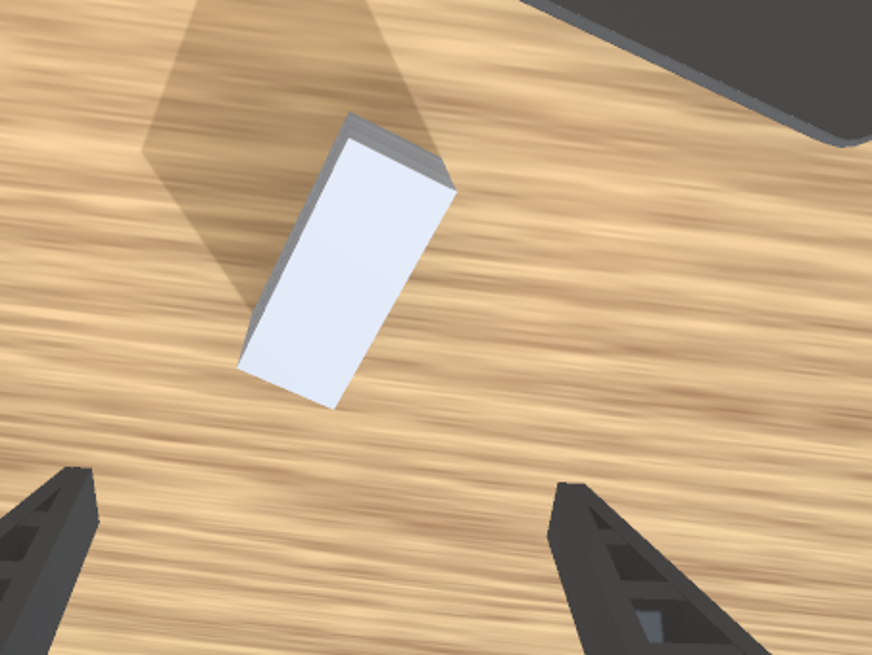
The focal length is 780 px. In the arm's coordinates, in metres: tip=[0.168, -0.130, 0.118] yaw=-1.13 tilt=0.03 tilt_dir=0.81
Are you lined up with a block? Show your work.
Block: pixel (346, 260)
Going straight down, the gripper lands at: (332, 333)
Offset right in the image ≈ 0.002 m
Offset up in the image ≈ 0.017 m
Image right, in the arm's axes = (cos(yaw), sin(yaw)) = (cos(-1.13), sin(-1.13)) = (0.427, -0.904)
Image up, in the arm's axes = (-sin(yaw), cos(yaw)) = (0.904, 0.427)
Move = offset right * image right + offset up * image up = 0.002 * (0.427, -0.904) + 0.017 * (0.904, 0.427) = (0.016, 0.005) m
Target = tip + move = (0.168, -0.130) + (0.016, 0.005) = (0.184, -0.125) m
Distance to move = sqrt(0.016^2 + 0.005^2) = 0.017 m
Lined up (within 0.02 m)? 0.017 < 0.02, so yes
